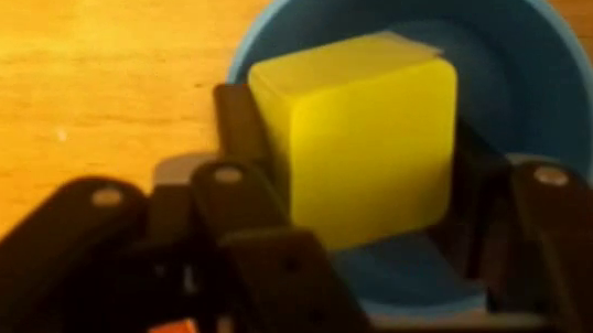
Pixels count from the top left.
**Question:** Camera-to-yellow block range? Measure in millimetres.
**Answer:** 140

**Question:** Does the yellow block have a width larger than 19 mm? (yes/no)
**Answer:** yes

